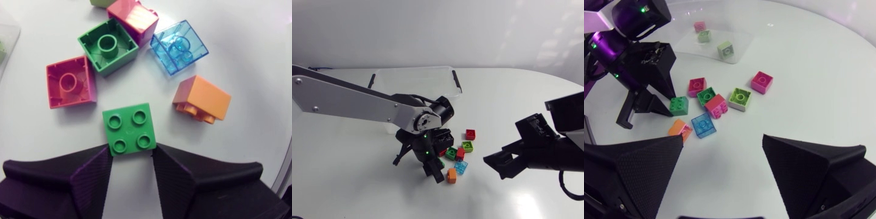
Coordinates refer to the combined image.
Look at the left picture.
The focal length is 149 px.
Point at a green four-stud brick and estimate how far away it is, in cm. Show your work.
Position in the image: (128, 128)
Endpoints: (106, 134), (152, 125)
Span in the image = √((152 - 106)² + (134 - 125)²) = 47 px
Physical span ≈ 3.2 cm
Distance = focal length × physical span / span in the image = 149 × 3.2 / 47 = 10.1 cm
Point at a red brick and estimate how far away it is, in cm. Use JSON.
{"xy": [133, 18], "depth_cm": 8.6}
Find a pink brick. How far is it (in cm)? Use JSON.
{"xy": [69, 81], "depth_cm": 9.9}
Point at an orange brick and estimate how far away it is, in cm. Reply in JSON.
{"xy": [203, 99], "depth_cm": 8.7}
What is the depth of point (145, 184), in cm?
11.6
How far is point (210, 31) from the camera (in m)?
0.12
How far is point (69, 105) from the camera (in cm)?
9.4
